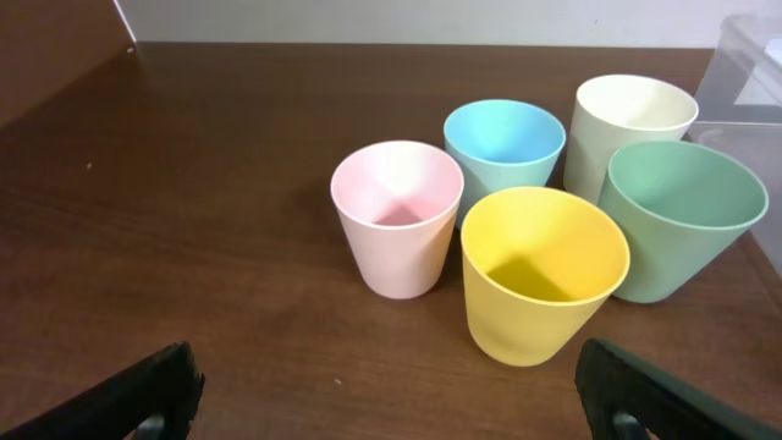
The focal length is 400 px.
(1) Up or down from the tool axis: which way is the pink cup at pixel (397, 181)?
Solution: down
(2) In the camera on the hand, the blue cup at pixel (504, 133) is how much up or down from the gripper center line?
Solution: up by 1 millimetre
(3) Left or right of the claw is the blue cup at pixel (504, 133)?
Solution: right
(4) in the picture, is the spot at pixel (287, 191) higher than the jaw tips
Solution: yes
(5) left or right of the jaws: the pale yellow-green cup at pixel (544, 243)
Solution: right
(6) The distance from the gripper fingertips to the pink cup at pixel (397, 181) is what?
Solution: 181 millimetres
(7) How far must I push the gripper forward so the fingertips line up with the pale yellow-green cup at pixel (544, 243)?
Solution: 132 millimetres
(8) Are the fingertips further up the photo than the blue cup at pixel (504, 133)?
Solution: no
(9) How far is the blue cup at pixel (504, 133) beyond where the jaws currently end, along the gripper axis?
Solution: 221 millimetres
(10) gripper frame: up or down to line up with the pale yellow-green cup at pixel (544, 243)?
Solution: down
